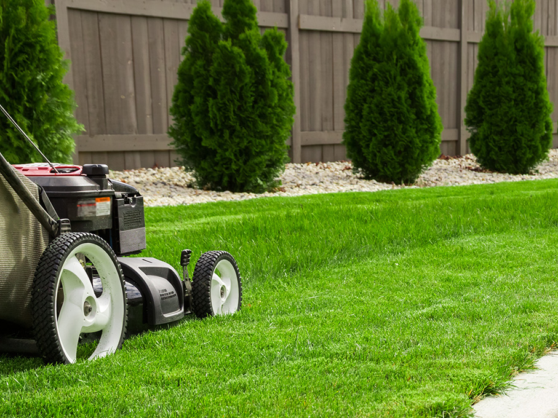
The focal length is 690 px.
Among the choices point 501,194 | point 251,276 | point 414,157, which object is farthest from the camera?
point 414,157

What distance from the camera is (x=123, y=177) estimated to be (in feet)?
30.2

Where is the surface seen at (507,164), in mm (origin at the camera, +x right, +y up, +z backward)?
(4164, 812, -12505)

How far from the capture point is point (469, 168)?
12906 millimetres

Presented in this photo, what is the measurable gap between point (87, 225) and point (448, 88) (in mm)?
11900

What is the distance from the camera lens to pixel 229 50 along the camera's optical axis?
867 centimetres

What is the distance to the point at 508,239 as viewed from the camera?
5.70 metres

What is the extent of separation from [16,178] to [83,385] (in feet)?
2.64

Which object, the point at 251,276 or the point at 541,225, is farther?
the point at 541,225

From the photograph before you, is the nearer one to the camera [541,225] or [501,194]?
[541,225]

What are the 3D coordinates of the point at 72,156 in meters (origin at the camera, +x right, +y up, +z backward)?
(-2.73, 0.70, -9.05)

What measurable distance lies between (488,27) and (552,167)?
129 inches

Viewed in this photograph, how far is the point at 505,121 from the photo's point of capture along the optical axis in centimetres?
1251

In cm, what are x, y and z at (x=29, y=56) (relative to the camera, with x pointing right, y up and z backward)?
(-258, 158, -707)

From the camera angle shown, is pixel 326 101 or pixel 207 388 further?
pixel 326 101

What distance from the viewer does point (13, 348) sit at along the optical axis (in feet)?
8.94

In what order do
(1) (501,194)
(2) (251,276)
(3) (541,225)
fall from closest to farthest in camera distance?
(2) (251,276) < (3) (541,225) < (1) (501,194)

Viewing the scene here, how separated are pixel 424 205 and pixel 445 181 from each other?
13.1 feet

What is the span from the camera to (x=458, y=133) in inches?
556

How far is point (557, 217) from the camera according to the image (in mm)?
6640

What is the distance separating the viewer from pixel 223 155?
874cm

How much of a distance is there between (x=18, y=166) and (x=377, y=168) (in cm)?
789

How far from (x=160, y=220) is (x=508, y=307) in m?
3.94
